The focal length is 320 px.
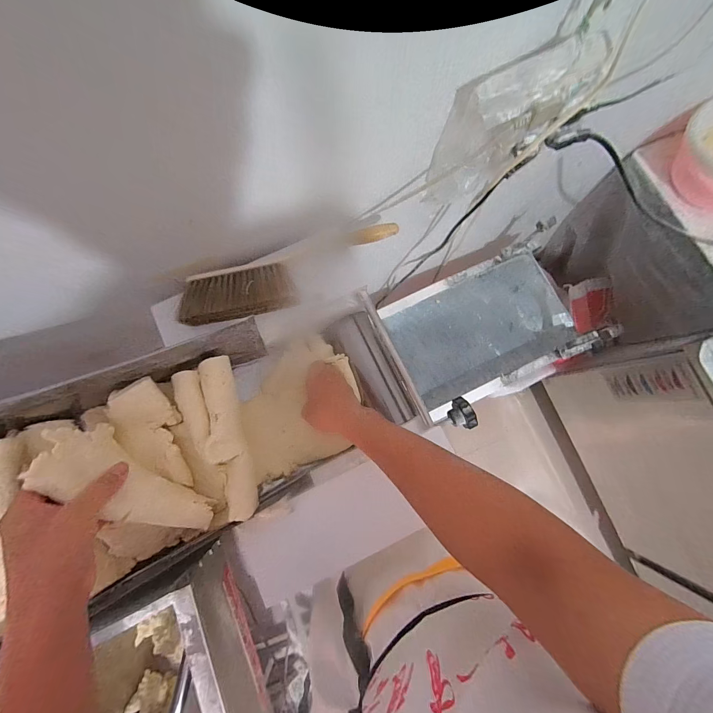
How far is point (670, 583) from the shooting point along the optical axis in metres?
1.07

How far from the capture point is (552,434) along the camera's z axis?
1.56m

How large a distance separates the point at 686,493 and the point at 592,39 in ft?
4.01

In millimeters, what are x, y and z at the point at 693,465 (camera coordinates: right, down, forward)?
(941, 305, 881)

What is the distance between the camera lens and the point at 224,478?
1.461 feet

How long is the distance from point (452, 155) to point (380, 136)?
11.8 cm

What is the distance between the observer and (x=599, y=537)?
1.47 metres

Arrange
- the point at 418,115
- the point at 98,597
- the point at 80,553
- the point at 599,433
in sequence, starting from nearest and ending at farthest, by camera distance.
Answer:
1. the point at 80,553
2. the point at 98,597
3. the point at 418,115
4. the point at 599,433

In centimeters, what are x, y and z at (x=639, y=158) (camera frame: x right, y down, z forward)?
(71.3, -50.0, 79.4)

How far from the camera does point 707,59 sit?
0.74 meters

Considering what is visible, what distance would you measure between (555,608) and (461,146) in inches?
21.03

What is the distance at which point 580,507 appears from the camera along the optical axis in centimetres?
148.7

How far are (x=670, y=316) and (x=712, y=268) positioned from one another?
23.6 cm

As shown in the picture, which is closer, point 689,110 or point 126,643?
point 689,110

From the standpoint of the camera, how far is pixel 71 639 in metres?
0.28

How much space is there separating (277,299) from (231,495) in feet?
0.96

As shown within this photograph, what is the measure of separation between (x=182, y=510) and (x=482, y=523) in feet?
1.16

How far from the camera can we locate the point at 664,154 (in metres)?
0.76

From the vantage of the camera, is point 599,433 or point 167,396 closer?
point 167,396

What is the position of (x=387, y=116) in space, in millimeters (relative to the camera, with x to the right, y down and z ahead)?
(47, -366, 480)

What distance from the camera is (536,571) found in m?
0.24

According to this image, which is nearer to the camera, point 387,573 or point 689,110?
point 387,573

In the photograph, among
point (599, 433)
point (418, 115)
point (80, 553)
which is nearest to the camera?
point (80, 553)
